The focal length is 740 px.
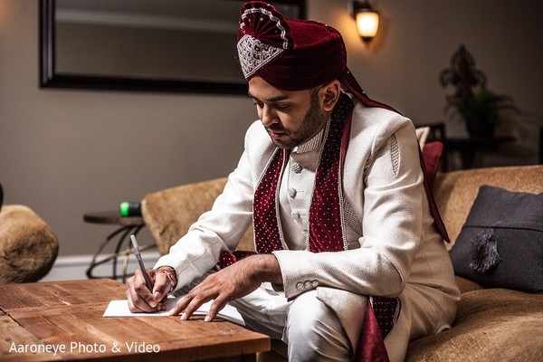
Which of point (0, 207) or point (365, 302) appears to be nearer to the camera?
point (365, 302)

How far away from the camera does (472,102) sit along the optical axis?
5.70 meters

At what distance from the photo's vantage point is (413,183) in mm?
1688

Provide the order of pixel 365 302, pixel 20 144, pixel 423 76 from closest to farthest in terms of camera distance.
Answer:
pixel 365 302 < pixel 20 144 < pixel 423 76

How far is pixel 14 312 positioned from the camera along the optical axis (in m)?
1.64

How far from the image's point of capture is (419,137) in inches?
115

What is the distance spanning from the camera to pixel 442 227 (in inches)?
73.2

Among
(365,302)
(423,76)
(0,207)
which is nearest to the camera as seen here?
(365,302)

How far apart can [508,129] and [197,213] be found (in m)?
4.08

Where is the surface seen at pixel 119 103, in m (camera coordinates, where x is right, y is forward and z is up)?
(-0.99, 4.84, 0.50)

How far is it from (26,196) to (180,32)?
145 centimetres

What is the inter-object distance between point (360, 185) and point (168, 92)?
3378 mm

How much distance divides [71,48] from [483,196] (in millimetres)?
2985

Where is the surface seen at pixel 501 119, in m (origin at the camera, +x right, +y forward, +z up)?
(1.92, 6.21, 0.51)

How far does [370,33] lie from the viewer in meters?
5.53

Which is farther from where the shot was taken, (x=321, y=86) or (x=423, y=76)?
(x=423, y=76)

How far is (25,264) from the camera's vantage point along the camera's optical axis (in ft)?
8.61

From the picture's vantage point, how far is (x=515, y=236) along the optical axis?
227 cm

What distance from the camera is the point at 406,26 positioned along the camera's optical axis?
19.0ft

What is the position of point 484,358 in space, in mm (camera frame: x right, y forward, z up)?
(444, 1550, -371)

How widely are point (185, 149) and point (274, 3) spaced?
121 cm

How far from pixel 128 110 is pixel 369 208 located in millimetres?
3441

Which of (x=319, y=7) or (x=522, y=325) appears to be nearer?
(x=522, y=325)
